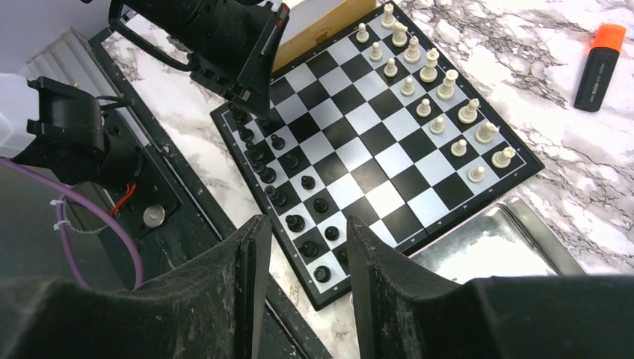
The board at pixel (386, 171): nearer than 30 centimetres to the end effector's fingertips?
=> yes
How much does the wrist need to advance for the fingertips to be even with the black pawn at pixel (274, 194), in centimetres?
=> Counting only the direction the gripper points, the black pawn at pixel (274, 194) is ahead of the jaw tips by 14 centimetres.
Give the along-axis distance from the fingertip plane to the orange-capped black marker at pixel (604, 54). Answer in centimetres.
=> Counting only the direction the gripper points, the orange-capped black marker at pixel (604, 54) is ahead of the jaw tips by 25 centimetres.
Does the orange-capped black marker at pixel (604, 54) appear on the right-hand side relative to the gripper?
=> yes
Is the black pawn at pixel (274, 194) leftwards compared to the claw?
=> yes
